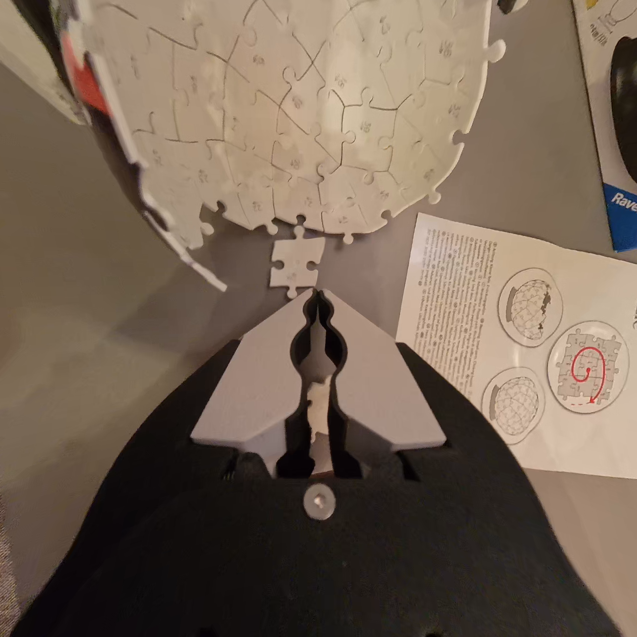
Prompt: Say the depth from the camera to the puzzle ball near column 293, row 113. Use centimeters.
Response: 13.3 centimeters

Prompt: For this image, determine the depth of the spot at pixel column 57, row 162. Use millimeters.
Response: 133 millimeters

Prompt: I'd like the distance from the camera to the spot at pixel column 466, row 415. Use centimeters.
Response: 7.0 centimeters

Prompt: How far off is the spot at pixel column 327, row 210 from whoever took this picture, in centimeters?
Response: 14.9 centimeters

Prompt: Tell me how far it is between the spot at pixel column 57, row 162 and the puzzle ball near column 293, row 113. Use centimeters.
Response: 11.9 centimeters

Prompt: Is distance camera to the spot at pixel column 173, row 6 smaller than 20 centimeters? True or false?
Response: True

